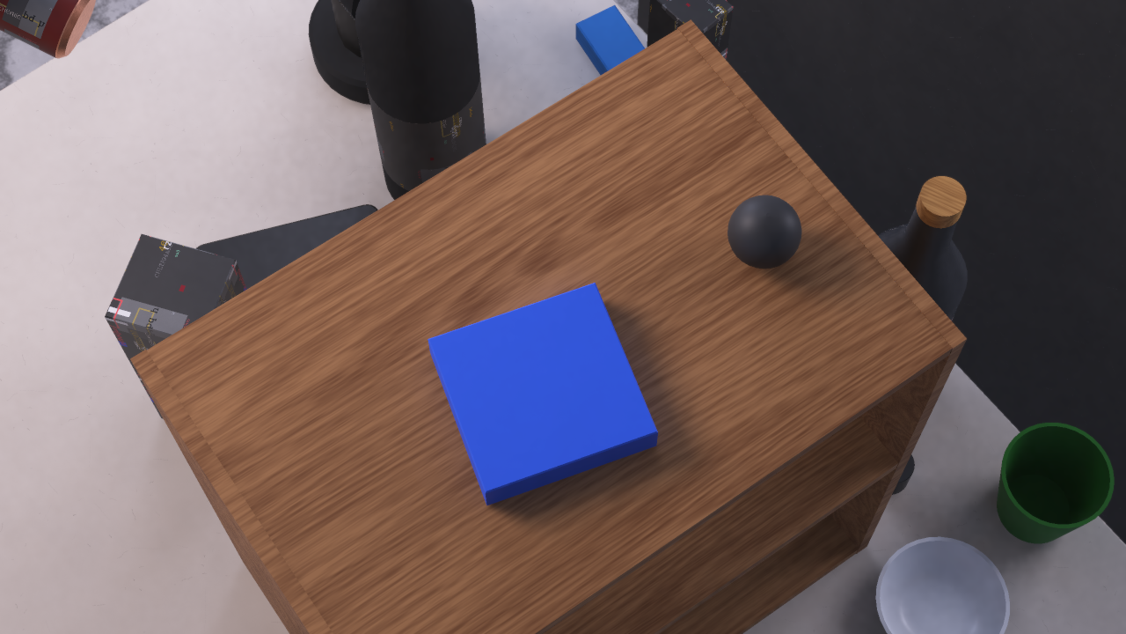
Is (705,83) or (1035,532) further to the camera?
(1035,532)

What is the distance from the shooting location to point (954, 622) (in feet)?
4.572

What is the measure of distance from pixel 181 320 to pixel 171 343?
230mm

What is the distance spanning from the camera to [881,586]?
138.3 cm

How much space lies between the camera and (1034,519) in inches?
53.19

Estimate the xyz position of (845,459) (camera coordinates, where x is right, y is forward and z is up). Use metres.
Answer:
(0.190, 1.237, -0.095)

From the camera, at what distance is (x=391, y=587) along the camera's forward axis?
1.003 metres

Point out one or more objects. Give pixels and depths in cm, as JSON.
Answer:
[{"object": "block", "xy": [607, 39], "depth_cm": 158.5}, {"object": "box", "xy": [542, 393], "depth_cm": 102.5}]

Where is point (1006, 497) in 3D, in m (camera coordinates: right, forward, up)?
(0.330, 1.369, -0.134)

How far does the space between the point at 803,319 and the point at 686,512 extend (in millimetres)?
137

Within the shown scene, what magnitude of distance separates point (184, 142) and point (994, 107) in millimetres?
748

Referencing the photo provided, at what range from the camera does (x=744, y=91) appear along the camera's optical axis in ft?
3.710

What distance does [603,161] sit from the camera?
1112 mm

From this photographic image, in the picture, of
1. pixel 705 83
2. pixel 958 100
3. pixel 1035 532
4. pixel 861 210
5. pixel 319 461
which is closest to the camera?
pixel 319 461

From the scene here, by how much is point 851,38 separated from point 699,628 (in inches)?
29.32

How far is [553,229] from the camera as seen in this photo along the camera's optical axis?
3.585 feet

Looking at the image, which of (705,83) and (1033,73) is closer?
(705,83)

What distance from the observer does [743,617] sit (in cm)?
139.0
